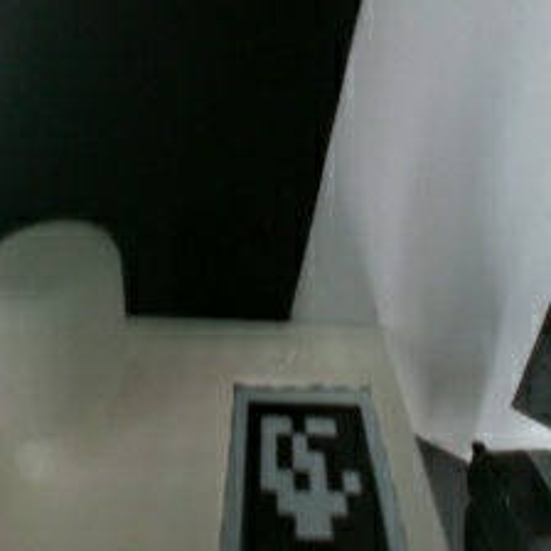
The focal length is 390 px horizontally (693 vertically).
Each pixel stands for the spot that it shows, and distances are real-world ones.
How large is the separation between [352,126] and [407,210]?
1.6 centimetres

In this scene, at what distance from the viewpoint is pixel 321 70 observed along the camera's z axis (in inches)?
2.99

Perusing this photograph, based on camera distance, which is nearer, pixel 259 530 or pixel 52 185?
pixel 259 530

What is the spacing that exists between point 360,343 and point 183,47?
5.0cm

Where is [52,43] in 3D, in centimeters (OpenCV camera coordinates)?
(-4.3, -2.4, 7.4)

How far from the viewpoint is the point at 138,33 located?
2.90 inches

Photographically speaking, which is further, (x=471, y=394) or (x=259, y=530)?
(x=471, y=394)

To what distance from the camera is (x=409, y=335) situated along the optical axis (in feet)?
0.293

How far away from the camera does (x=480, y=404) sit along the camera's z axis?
0.306 ft

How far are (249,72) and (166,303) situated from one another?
3.4 cm

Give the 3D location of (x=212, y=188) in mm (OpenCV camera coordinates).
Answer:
(-14, -10, 81)

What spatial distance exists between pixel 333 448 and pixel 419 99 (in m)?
0.043

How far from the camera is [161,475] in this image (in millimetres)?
62

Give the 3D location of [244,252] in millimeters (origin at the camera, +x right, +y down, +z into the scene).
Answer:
(-8, -2, 84)

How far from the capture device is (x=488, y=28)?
7.5 centimetres

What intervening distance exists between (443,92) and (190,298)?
5.8 centimetres

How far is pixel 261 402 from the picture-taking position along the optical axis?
0.069 metres

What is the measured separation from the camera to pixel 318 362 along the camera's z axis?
0.080m

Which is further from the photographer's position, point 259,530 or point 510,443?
point 510,443

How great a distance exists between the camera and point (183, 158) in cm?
8.0
